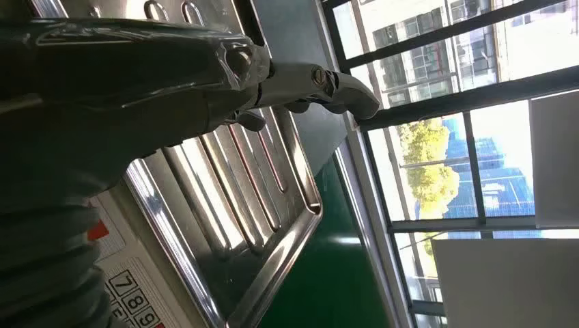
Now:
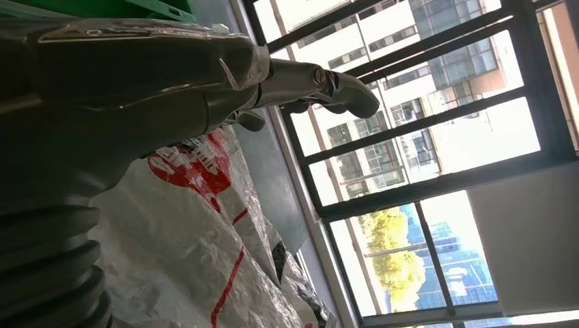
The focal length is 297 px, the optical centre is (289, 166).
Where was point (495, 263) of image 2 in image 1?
[539, 180]
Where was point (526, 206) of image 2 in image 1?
out of view
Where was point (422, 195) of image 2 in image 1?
[474, 104]
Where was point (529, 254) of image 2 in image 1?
out of view
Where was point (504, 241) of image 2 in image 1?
[556, 158]
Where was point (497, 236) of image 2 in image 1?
[549, 153]
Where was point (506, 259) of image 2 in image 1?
[553, 176]
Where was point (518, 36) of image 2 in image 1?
out of view
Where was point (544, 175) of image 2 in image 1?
out of view
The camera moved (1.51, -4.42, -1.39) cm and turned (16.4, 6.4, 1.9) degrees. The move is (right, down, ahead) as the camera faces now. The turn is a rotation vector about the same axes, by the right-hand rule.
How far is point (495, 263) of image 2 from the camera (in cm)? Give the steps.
In image 1: (539, 180)
Lens distortion: small
With the camera's turn undone = (539, 180) rotated by (-16.4, -6.4, -1.9) degrees = (499, 256)
Disparity in y = 256 − 263 = -7 px, too small to triangulate
Depth ≈ 139.8 cm
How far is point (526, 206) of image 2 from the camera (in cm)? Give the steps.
In image 1: out of view, so can't triangulate
Depth ≈ 134.2 cm
